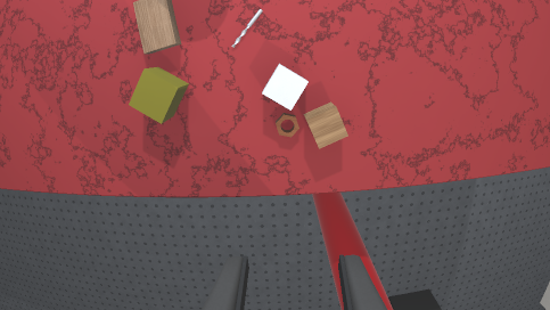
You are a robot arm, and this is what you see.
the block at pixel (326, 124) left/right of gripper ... right
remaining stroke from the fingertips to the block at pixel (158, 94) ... 24.4 cm
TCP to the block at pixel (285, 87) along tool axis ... 25.9 cm
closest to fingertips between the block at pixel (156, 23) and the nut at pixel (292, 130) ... the nut
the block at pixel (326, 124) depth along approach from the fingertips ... 25.3 cm
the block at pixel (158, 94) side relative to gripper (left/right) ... left
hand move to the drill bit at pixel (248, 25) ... 5.1 cm to the left, 4.7 cm up and 30.4 cm forward
